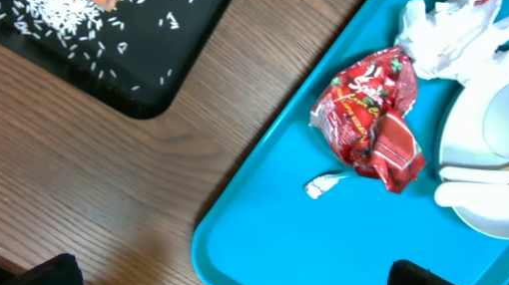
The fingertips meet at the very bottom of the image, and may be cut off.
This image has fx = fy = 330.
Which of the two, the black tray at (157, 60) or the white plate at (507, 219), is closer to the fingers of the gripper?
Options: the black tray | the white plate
the black tray
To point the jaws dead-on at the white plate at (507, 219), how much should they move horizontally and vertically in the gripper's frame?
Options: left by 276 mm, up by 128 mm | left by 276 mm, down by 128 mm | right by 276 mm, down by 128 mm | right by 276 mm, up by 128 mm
right by 276 mm, down by 128 mm
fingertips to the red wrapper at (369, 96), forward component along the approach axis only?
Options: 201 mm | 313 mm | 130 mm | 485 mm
201 mm
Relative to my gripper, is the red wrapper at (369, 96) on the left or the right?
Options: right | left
right
